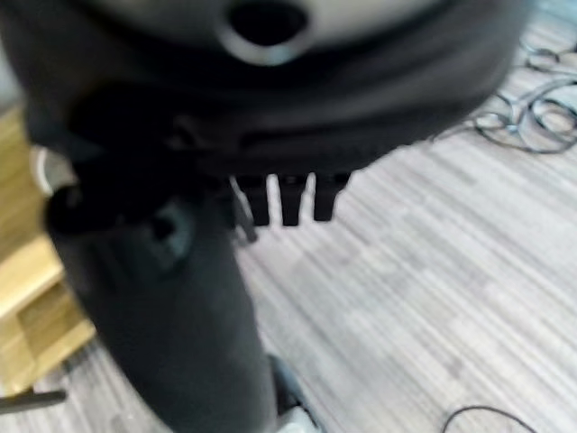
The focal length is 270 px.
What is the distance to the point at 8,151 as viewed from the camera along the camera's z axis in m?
0.398

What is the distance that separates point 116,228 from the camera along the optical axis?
0.207 feet

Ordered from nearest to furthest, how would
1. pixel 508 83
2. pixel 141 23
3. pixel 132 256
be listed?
pixel 141 23
pixel 132 256
pixel 508 83

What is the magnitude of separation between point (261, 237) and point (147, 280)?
568mm

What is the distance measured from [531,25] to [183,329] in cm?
121.4

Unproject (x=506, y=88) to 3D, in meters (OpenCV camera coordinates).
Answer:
(0.580, -0.364, 0.717)

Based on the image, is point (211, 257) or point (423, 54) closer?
point (423, 54)

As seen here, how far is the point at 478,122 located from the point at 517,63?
243 mm

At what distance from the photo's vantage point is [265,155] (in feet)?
0.210

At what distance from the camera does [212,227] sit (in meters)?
0.082

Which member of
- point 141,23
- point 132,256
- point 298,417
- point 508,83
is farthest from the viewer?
point 508,83

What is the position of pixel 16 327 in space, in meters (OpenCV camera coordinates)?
(-0.519, 0.196, 0.505)

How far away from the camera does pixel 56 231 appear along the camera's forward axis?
64 millimetres

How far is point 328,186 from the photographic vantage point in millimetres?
111

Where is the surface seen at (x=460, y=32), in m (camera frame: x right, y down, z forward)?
(0.029, -0.032, 0.045)

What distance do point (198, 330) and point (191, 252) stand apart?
26mm

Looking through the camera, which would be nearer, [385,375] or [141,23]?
[141,23]

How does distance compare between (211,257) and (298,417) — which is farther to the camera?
(298,417)

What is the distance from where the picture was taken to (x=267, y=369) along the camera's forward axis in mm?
120

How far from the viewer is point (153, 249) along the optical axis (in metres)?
0.067

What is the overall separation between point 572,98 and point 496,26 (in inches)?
38.67

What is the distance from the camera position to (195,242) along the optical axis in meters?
0.075

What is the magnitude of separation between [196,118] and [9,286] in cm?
49.1
